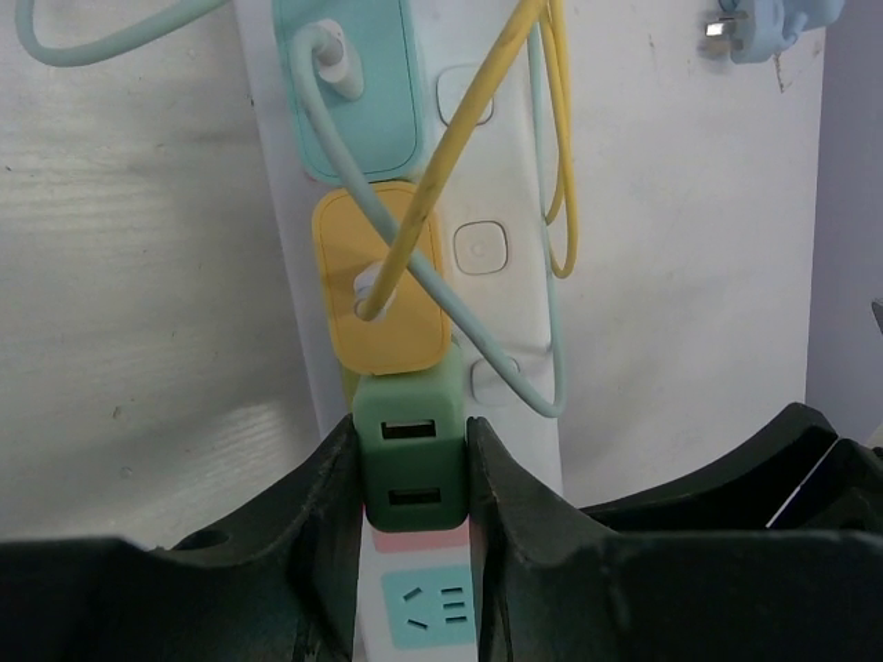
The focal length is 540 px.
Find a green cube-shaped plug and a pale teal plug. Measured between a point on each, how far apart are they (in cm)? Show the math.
Green cube-shaped plug: at (409, 462), depth ~ 12.7 cm
Pale teal plug: at (345, 83), depth ~ 11.9 cm
Difference in the image plane ~ 8.7 cm
Depth difference = 12.7 - 11.9 = 0.8 cm
Total distance = sqrt(difference in the image plane**2 + depth difference**2) = sqrt(8.7**2 + 0.8**2) = 8.7 cm
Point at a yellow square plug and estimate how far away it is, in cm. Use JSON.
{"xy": [385, 297], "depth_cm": 11.2}
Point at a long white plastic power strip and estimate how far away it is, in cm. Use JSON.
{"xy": [486, 248], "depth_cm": 15.9}
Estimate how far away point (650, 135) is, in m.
0.305
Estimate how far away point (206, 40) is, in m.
0.159
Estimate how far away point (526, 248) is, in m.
0.160
